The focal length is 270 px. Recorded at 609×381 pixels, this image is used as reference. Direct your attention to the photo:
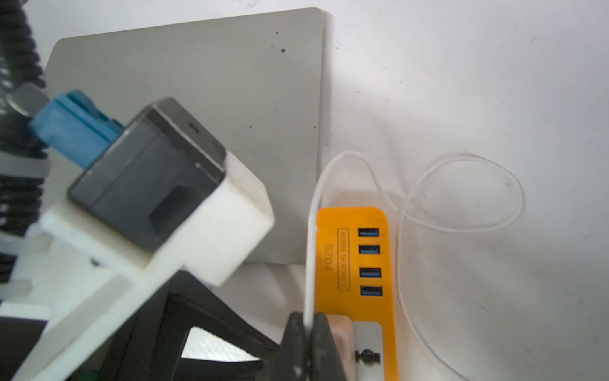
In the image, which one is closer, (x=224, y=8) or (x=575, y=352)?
(x=575, y=352)

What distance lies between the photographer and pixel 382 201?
0.688ft

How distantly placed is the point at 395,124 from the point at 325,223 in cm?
10.6

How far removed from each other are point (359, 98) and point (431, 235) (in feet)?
0.388

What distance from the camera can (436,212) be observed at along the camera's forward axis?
7.95 inches

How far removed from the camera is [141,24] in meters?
0.304

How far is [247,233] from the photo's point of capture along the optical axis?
0.084 metres

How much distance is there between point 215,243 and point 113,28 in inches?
14.30

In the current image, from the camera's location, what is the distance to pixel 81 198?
0.061 m

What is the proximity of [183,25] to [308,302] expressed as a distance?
12.18 inches

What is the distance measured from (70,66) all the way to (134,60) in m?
0.086

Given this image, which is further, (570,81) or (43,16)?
(43,16)

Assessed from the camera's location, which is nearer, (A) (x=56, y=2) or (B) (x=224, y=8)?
(B) (x=224, y=8)

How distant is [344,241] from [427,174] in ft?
0.291

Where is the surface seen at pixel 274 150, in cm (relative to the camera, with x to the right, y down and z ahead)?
(-2.6, -3.3, 23.0)

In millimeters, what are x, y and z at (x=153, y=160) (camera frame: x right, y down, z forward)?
(-36, -7, 64)

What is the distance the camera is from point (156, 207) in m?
0.070

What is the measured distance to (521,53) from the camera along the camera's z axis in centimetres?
22.1

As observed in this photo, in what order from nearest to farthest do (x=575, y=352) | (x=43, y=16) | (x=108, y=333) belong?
1. (x=108, y=333)
2. (x=575, y=352)
3. (x=43, y=16)

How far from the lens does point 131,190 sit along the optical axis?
0.210 ft

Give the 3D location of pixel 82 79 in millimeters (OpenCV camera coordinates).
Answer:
(-247, -116, 293)

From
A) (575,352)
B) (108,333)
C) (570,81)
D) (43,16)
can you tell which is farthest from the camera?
(43,16)

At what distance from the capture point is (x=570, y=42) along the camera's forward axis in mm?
218
